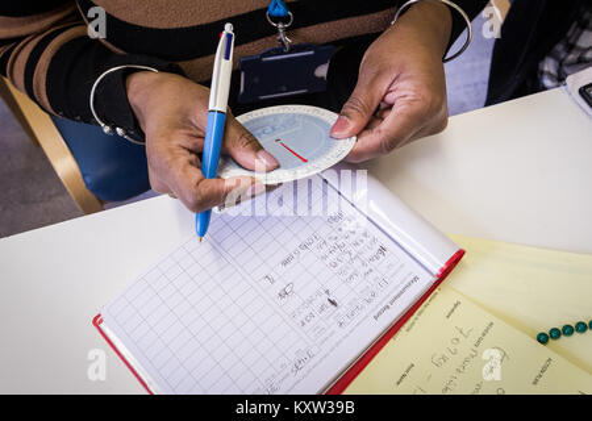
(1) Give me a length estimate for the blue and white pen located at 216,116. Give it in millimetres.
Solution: 132 millimeters
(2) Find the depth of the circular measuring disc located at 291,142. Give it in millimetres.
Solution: 334 millimeters
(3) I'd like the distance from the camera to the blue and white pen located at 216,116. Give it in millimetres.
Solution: 309 millimeters
